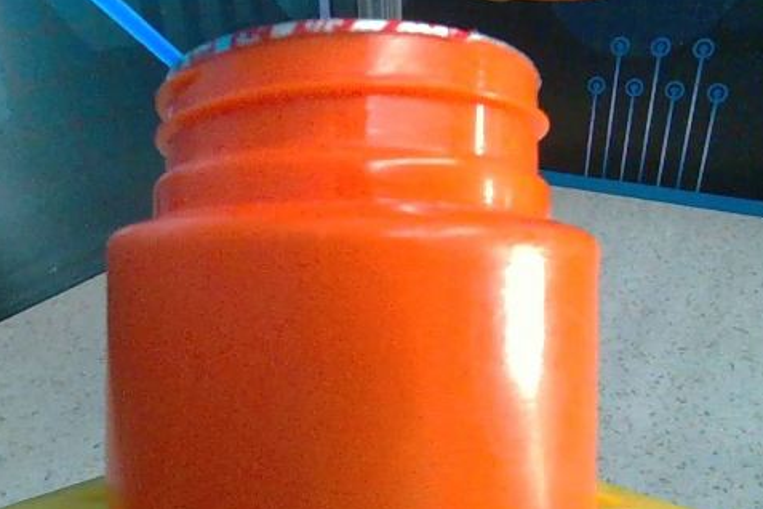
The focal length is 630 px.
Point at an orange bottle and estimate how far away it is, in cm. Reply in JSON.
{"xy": [351, 300], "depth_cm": 4.4}
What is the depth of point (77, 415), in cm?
36.5
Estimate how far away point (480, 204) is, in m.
0.052
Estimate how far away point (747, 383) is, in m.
0.345
